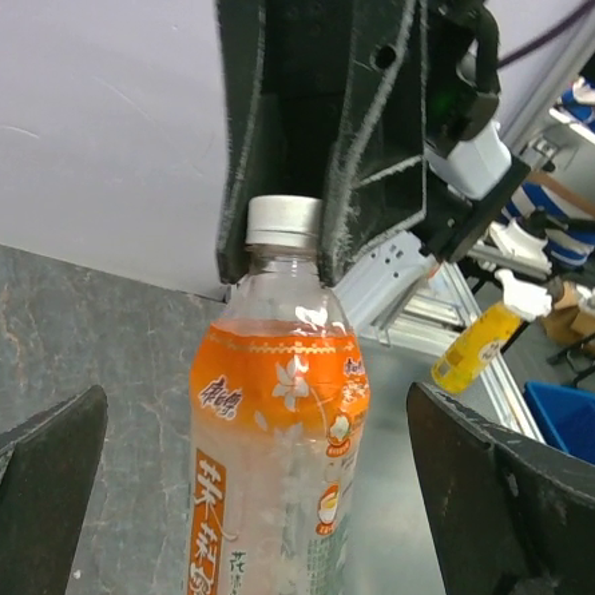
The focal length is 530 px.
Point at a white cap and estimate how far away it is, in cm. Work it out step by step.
Position in the image: (286, 221)
Opposite edges: (249, 218), (318, 223)
Size in pixels = sqrt((318 - 249)^2 + (223 - 218)^2) = 69 px
True size ≈ 2.3 cm
Depth = focal length * true size / size in pixels = 530 * 2.3 / 69 = 17.7 cm
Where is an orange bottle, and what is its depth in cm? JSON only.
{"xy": [277, 375], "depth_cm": 14.9}
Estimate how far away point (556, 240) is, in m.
1.489
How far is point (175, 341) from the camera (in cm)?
78.4
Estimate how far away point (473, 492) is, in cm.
10.3
